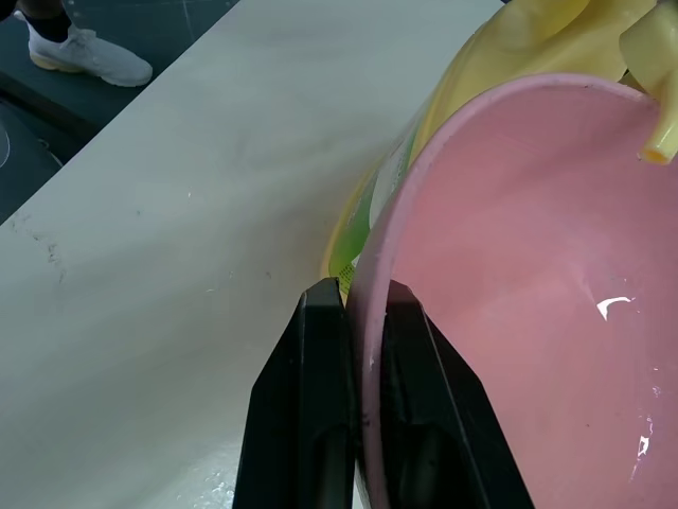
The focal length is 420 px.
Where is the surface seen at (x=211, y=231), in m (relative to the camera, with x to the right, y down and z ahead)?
(-0.081, -0.015, 0.276)

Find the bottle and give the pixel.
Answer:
(498, 48)

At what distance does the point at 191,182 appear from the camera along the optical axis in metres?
0.283

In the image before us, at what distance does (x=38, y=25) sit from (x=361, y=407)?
3.970 feet

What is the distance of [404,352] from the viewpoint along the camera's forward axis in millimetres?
66

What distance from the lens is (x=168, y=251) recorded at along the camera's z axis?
26.3cm

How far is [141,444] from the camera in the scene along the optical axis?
0.225m

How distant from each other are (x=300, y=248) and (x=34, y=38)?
1063mm

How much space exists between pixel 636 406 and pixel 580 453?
1.09 inches

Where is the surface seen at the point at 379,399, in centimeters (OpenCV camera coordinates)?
(0.7, 2.3, 6.7)

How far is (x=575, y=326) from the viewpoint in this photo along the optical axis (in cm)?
14.3

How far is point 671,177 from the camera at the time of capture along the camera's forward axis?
0.383 ft

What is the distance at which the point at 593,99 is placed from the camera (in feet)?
0.306

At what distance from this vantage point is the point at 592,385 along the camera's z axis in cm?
14.2

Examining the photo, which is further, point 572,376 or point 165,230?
point 165,230

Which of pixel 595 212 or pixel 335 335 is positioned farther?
pixel 595 212

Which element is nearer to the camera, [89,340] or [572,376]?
[572,376]

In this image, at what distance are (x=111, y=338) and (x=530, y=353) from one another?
0.217 m
